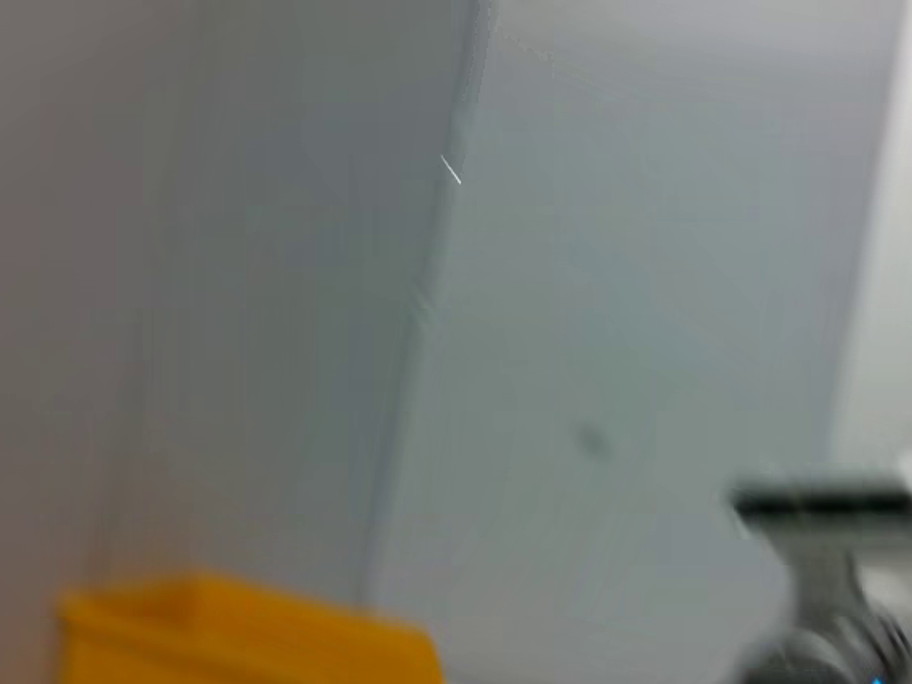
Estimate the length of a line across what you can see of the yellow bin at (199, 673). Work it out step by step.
True size ≈ 22.5 cm
Edge pixels: (60, 672), (439, 672)
Size in pixels = 439 − 60 = 379 px
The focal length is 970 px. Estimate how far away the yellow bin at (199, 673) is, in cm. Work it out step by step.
Depth = focal length × true size ÷ size in pixels = 970 × 22.5 ÷ 379 = 57.6 cm
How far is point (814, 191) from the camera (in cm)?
86.4
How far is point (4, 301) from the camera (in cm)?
50.5
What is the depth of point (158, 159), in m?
0.594
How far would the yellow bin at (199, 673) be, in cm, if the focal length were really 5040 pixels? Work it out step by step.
Depth = focal length × true size ÷ size in pixels = 5040 × 22.5 ÷ 379 = 299.2 cm
